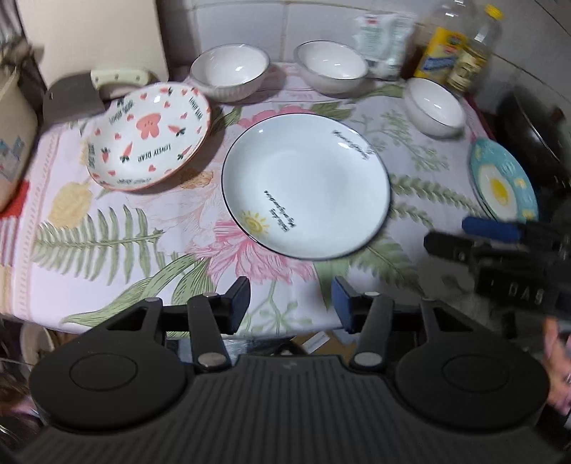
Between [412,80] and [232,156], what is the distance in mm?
323

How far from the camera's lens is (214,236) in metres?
0.302

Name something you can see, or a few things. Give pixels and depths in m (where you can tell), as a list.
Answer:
- pink carrot-print plate [148, 141]: 0.338 m
- big white plate [306, 186]: 0.322 m
- black pan [535, 125]

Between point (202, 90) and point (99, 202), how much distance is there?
215 mm

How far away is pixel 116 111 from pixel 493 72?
80.4 cm

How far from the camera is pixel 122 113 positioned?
1.125ft

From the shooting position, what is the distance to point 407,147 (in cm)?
38.0

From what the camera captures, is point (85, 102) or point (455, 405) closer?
point (455, 405)

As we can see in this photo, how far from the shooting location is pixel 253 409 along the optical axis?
0.144 feet

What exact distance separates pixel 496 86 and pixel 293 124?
595mm

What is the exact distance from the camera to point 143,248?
28.8cm

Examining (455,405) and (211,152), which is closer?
(455,405)

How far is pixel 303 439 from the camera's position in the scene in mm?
37

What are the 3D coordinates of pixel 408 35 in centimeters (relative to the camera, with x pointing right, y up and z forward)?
(21.6, 33.1, 35.7)

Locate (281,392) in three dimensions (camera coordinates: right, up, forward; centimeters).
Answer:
(-0.2, -3.7, 4.9)

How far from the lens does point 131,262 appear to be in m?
0.280

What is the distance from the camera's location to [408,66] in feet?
1.411

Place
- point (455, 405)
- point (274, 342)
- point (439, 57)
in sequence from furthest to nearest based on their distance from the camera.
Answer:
point (439, 57) → point (274, 342) → point (455, 405)
